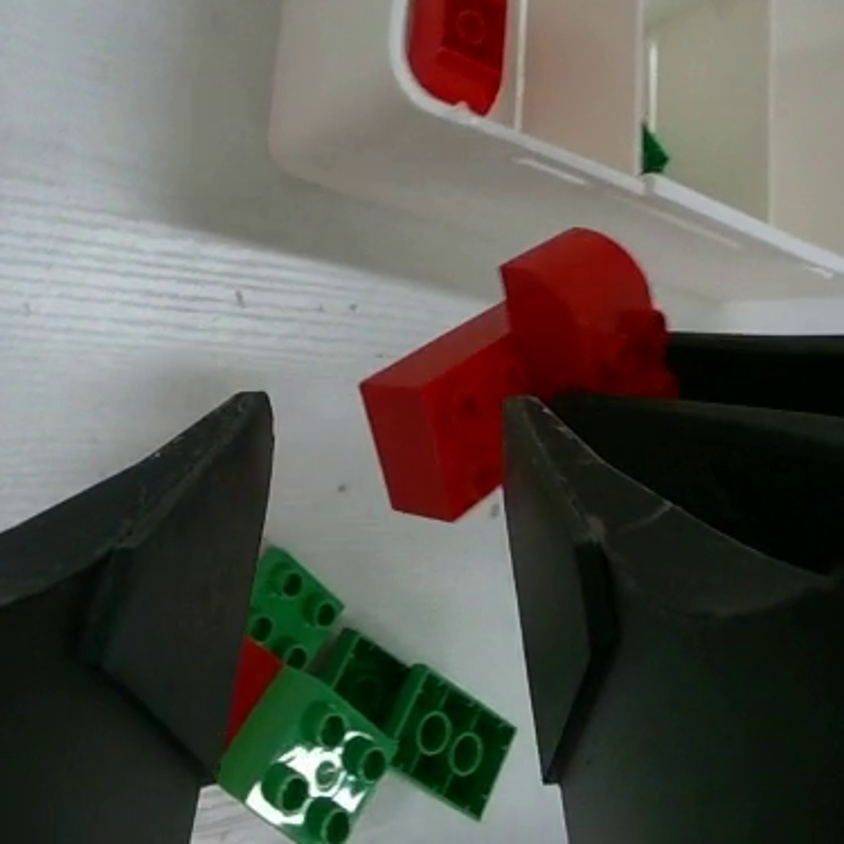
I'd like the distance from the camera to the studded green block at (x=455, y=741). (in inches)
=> About 11.0 inches
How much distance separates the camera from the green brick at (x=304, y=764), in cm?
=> About 20.6 centimetres
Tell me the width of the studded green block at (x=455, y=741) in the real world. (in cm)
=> About 3.1 centimetres
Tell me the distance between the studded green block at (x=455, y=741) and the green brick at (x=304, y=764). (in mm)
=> About 88 millimetres
